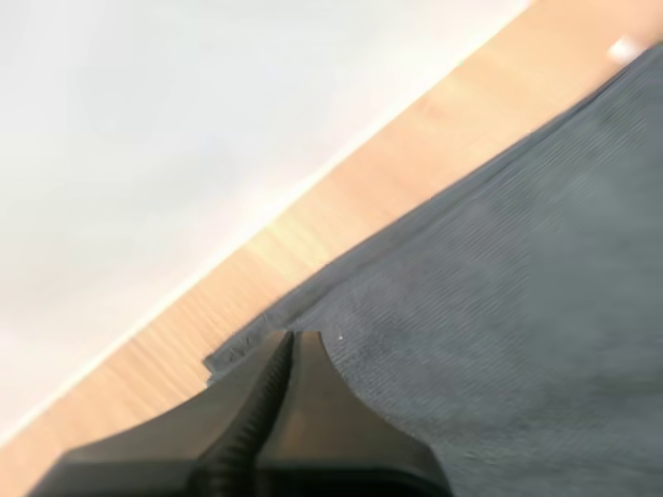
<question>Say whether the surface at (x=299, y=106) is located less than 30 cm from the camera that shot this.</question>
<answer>yes</answer>
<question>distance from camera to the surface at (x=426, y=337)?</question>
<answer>17.3 cm</answer>
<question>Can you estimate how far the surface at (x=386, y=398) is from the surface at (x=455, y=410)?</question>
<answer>2.8 cm</answer>
